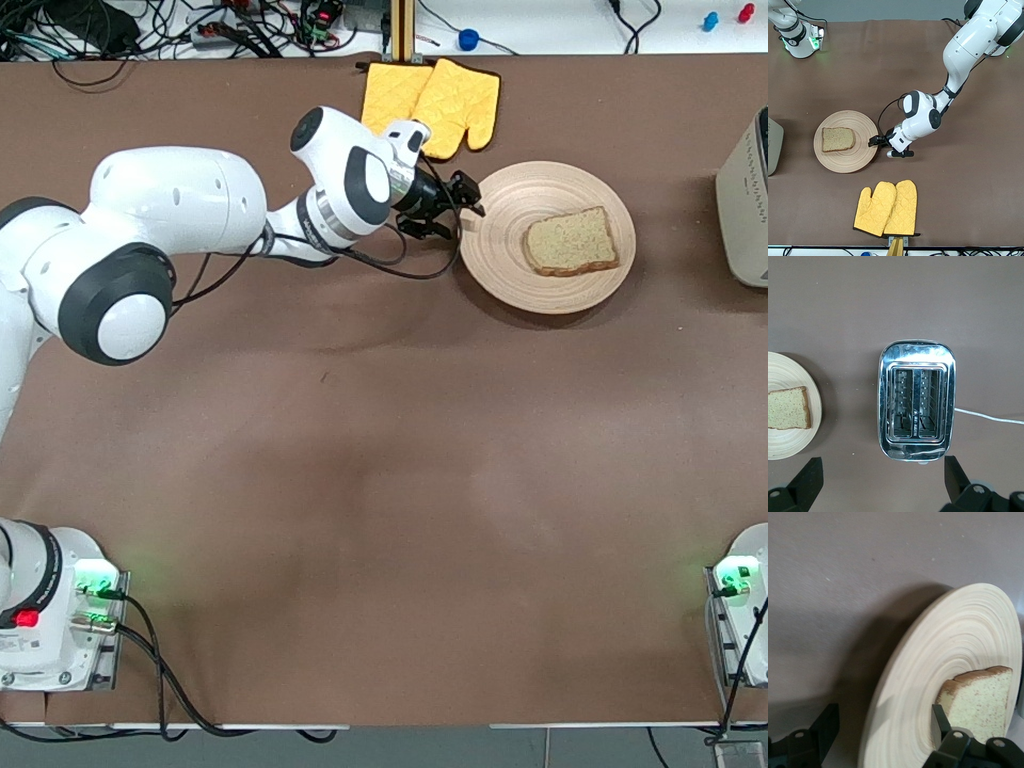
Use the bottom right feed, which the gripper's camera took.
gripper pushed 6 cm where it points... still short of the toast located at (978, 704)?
yes
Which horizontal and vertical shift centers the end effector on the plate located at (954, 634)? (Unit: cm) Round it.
The sideways and vertical offset from the gripper's axis to the plate located at (954, 634) is 7 cm to the right and 7 cm up.
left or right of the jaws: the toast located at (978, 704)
To reach the toast located at (978, 704), the hand has to go right.
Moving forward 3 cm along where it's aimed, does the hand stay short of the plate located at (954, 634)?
yes
